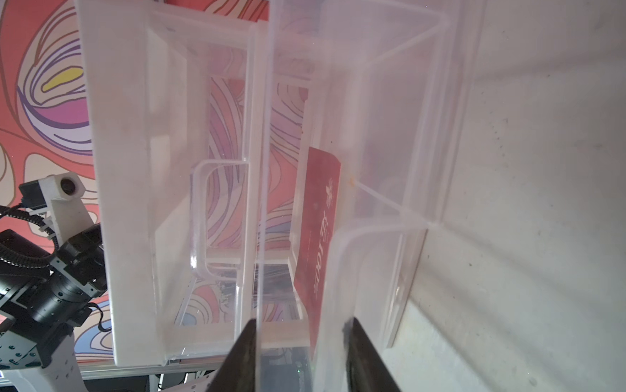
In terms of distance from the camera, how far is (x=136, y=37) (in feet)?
0.428

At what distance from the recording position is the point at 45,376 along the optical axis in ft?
1.062

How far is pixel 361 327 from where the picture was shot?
8.7 cm

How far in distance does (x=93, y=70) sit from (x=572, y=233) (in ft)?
0.814

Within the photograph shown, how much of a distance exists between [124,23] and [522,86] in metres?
0.219

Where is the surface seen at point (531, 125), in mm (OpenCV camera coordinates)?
(111, -33, 126)

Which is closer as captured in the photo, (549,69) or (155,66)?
(549,69)

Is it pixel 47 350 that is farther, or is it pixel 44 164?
pixel 44 164

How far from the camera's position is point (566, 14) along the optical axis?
0.115 meters

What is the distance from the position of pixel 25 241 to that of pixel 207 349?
0.314 meters

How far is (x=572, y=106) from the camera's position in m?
0.111

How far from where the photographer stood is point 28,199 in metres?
0.268

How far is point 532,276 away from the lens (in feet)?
0.405

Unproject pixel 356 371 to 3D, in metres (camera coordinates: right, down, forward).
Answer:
(0.013, 0.050, 0.074)

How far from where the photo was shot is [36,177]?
0.559m

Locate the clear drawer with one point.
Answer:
[381, 93]

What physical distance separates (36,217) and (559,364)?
48.6 centimetres

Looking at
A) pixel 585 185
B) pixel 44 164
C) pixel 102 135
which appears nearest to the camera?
pixel 585 185
